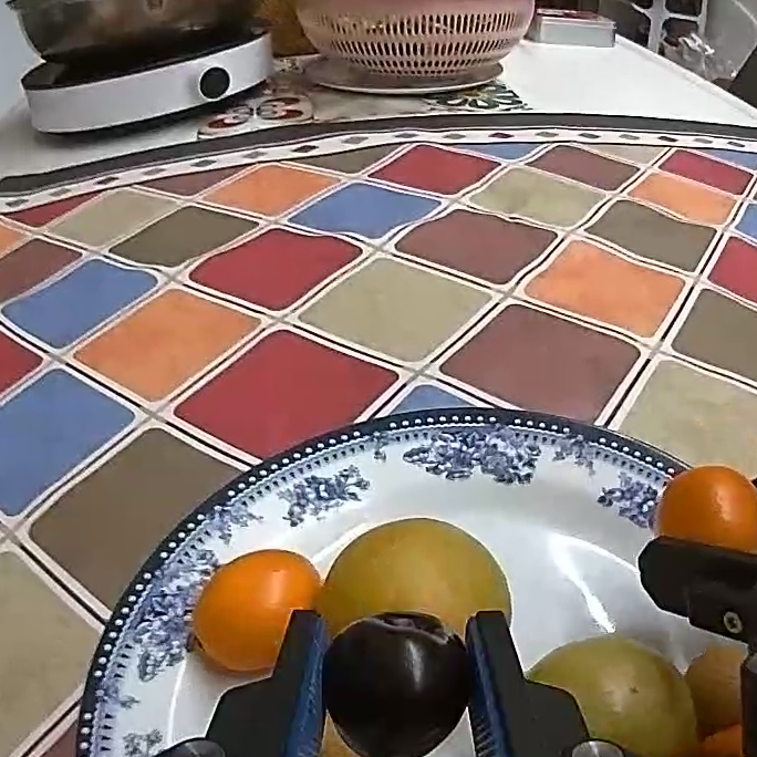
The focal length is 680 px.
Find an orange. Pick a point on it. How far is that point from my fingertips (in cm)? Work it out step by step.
Where the fingertips would meet: at (395, 636), depth ~ 13.1 cm
Orange: at (247, 603), depth ~ 16.8 cm
Forward = object depth - fingertip depth = 16.8 - 13.1 = 3.7 cm
Right of the fingertips ~ -3.8 cm
Down from the fingertips ~ 0.2 cm
Straight-line distance = sqrt(forward**2 + right**2 + down**2) = sqrt(3.7**2 + (-3.8)**2 + 0.2**2) = 5.3 cm
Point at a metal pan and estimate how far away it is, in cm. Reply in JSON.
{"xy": [167, 3], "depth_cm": 43.6}
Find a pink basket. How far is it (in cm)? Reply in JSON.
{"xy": [394, 33], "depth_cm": 47.9}
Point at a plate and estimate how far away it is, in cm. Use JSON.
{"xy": [333, 73], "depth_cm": 55.0}
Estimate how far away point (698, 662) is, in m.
0.163
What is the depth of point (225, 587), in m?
0.171
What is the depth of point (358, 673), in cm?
10.3
